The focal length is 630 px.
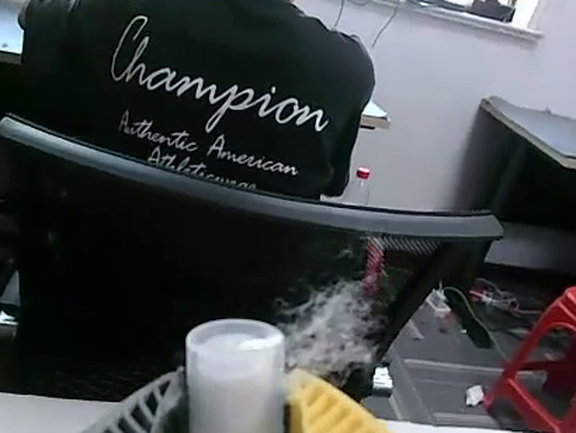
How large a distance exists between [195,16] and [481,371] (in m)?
1.677

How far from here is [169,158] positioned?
2.807ft

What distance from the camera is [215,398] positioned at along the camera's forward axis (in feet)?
0.388

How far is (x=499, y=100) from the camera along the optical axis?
2.368 m

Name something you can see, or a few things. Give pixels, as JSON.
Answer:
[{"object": "black mesh chair", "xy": [224, 265]}]

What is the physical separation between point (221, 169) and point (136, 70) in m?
0.167

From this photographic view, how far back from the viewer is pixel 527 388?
1.963 metres

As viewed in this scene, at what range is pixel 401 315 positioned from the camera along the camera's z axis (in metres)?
0.730

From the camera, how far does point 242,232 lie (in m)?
0.584

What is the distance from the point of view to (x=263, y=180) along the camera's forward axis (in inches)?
34.27

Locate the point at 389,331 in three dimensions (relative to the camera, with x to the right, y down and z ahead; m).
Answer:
(0.121, 0.136, 0.753)

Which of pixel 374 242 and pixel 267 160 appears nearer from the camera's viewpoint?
pixel 374 242

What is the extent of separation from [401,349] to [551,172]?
87.0 centimetres

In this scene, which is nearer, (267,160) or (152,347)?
(152,347)

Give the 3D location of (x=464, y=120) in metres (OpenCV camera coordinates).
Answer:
(0.638, -0.347, 2.366)

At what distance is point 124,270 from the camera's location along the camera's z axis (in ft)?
2.078

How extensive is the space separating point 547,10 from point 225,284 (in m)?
2.051

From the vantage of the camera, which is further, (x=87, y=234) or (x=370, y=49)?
(x=370, y=49)
